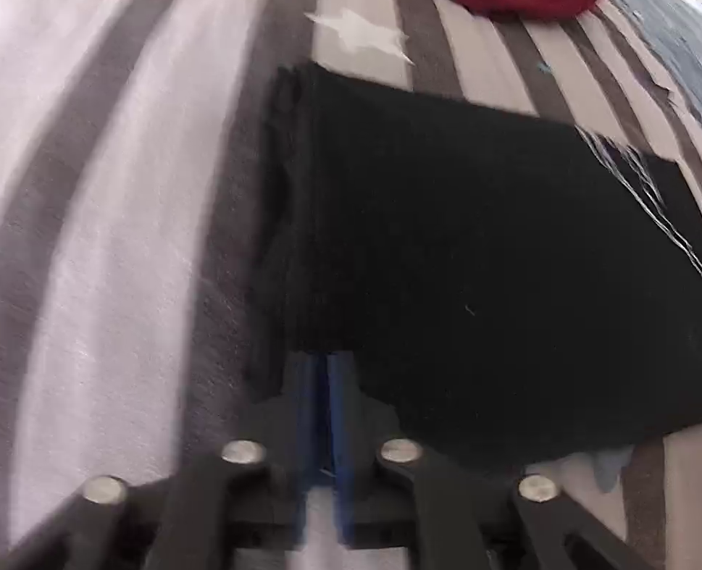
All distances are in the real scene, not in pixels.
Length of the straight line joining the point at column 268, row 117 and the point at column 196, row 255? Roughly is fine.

Around 0.08 m

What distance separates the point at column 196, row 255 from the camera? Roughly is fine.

Around 0.16 m

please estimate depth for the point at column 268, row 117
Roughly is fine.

Around 0.20 m

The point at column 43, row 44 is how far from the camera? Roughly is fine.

Around 0.19 m

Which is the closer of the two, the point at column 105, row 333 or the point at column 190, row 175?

The point at column 105, row 333

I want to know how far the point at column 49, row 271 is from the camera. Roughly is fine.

Around 0.14 m

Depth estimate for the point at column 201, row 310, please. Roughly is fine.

Around 0.15 m

